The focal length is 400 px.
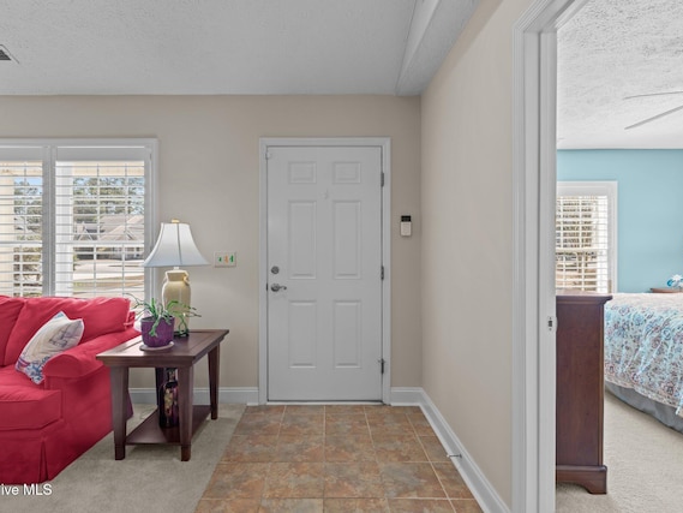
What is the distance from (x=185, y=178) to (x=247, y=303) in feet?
3.69

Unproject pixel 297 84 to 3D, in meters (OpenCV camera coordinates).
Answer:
(-0.34, -1.32, 3.07)

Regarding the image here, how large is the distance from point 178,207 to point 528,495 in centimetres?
291

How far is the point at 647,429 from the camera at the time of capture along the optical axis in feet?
9.17

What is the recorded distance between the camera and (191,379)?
2.31 metres

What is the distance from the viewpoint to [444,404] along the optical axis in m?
2.66

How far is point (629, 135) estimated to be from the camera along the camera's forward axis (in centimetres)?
446

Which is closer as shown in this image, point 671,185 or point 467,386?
point 467,386

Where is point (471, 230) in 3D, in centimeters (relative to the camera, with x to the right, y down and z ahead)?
(70, -14, 220)

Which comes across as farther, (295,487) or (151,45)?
(151,45)

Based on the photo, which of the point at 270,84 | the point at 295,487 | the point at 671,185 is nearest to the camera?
the point at 295,487

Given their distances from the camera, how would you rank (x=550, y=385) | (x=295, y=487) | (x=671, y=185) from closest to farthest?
(x=550, y=385), (x=295, y=487), (x=671, y=185)

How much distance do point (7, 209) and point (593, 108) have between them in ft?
16.5

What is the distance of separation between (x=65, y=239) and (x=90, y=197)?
1.30 ft

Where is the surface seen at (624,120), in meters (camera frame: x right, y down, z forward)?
(2.75, -1.32, 4.01)

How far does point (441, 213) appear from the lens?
2735 mm

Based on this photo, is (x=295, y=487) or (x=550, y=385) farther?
(x=295, y=487)

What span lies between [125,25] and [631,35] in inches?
121

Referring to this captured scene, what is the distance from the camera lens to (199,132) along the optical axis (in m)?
3.20

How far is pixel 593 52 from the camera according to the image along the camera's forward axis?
105 inches

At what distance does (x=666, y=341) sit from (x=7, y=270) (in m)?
4.87

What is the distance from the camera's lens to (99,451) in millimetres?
2402

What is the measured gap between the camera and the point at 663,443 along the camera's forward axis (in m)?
2.59
